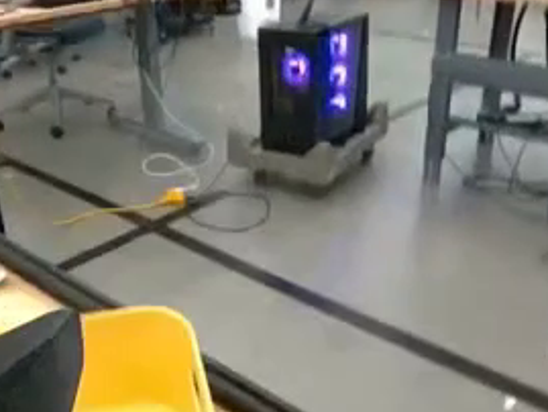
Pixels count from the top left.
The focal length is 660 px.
Question: Which is at less depth: the point at [263, 262] or the point at [424, 178]? Tell me briefly.
Answer: The point at [263, 262], it seems.

Question: How far away does the point at [312, 166] sit from the point where this was shot? Tell me briefly.
Answer: The camera is 2.81 m from the point at [312, 166].

Question: please estimate depth for the point at [369, 127]
Tell me briefly.
Answer: 3.17 m, roughly.

Question: The point at [312, 166] from the point at [143, 64], distance? Tell me briefly.
Answer: Looks like 1.18 m.

Question: How far from the point at [369, 127] is the point at [125, 109]? Tell me briefly.
Answer: The distance is about 1.48 m.

Question: Camera-to-point at [143, 64] range? Tell me briefly.
Answer: Close to 3.41 m.

